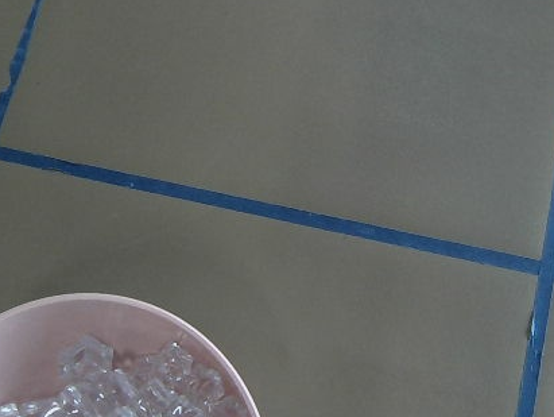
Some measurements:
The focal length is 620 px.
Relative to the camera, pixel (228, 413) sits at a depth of 36.5 cm.
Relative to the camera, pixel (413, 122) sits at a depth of 43.1 cm.
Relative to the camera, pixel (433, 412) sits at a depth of 38.5 cm.
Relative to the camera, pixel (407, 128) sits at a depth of 43.0 cm.
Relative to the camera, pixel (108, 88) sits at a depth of 46.9 cm.
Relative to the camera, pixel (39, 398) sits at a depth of 38.3 cm.
